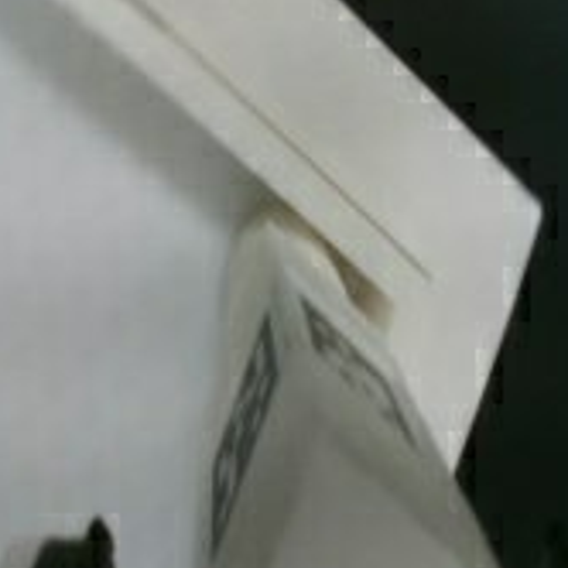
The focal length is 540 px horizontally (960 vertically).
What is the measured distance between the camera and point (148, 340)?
0.152 m

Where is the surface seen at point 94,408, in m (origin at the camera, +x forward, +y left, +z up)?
(0.153, 0.053, -0.020)

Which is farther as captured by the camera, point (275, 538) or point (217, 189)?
point (217, 189)

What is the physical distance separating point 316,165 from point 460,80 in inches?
2.11

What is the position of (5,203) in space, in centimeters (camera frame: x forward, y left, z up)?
(14.3, 7.3, 1.2)

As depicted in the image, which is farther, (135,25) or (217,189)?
(217,189)

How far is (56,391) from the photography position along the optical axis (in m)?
0.151

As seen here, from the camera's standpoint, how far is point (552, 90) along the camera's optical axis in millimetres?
154

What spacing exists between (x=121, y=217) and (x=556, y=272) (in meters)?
0.127

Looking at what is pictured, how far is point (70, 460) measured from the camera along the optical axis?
154 mm

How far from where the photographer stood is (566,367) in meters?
0.168

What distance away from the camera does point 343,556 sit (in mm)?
61

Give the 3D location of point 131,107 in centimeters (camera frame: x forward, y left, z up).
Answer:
(14.3, 4.0, 2.6)

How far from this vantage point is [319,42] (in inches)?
4.67

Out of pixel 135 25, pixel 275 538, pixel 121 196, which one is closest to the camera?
pixel 275 538

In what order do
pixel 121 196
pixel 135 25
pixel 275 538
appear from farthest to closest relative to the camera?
pixel 121 196
pixel 135 25
pixel 275 538

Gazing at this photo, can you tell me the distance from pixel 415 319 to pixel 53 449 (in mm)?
102

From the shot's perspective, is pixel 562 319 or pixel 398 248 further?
pixel 562 319

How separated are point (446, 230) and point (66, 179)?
0.097 m

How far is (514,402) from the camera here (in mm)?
168

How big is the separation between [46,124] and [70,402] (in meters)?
0.043

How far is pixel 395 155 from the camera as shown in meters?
0.124
